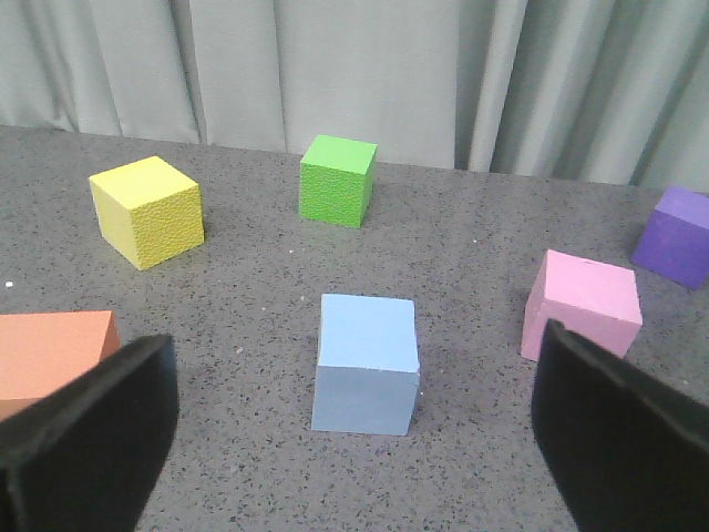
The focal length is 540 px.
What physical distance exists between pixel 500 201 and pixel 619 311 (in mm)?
238

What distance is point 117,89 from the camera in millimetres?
586

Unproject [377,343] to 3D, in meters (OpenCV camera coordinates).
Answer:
(0.013, 0.060, 0.320)

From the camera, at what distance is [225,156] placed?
1.995 feet

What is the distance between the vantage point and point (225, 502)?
29.8cm

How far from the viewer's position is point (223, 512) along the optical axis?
0.966 feet

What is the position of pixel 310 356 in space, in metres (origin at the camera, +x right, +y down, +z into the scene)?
(-0.032, 0.082, 0.386)

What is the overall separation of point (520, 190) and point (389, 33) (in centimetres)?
22.0

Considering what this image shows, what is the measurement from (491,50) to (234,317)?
0.378 meters

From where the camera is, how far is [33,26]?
1.861ft

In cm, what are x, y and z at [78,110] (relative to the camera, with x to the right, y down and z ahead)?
(-31.0, -14.6, 61.2)

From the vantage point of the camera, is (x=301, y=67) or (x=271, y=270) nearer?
(x=271, y=270)

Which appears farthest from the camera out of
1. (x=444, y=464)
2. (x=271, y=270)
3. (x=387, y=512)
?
(x=271, y=270)

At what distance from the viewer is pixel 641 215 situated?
0.583 meters

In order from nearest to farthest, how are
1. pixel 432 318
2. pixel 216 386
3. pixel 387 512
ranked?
pixel 387 512
pixel 216 386
pixel 432 318

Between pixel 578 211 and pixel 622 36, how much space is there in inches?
7.53

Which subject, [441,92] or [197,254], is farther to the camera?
[441,92]

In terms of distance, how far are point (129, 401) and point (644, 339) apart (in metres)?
0.438

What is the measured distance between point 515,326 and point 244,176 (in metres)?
0.316

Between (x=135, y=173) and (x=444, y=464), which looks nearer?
(x=444, y=464)

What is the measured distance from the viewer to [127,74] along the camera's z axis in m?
0.575

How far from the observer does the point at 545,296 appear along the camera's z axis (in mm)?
369

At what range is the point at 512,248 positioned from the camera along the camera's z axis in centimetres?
51.5
